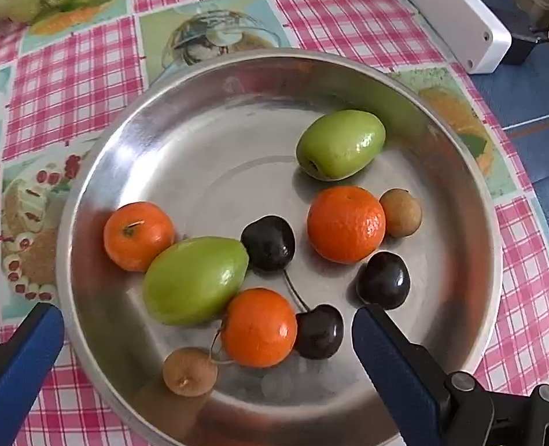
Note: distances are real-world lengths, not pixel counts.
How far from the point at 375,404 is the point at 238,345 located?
80 millimetres

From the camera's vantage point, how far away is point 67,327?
14.3 centimetres

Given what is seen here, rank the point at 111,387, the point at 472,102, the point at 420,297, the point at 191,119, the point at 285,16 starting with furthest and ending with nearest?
the point at 285,16, the point at 472,102, the point at 191,119, the point at 420,297, the point at 111,387

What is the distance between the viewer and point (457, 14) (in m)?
0.234

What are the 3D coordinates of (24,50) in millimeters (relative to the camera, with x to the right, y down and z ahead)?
(-232, -167, 247)

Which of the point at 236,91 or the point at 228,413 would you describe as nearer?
the point at 228,413

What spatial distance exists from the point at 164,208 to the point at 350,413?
153mm

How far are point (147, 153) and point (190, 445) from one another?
0.160m

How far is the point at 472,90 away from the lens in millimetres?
243

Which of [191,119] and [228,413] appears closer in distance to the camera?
[228,413]

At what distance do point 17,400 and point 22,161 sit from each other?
0.688 ft

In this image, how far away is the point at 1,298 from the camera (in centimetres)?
17.4

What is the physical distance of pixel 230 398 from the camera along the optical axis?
0.164m

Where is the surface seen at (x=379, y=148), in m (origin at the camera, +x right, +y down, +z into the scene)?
(0.061, -0.041, 0.195)

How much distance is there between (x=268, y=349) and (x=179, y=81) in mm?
156

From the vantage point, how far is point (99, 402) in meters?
0.159

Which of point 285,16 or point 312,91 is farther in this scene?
point 285,16

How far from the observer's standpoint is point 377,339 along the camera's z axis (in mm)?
98

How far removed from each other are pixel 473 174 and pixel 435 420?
0.153 metres

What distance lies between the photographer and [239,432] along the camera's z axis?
0.491 ft

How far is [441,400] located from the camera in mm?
67

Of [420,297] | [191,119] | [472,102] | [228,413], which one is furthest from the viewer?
[472,102]

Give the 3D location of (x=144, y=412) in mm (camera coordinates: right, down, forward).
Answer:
(-54, 86, 135)
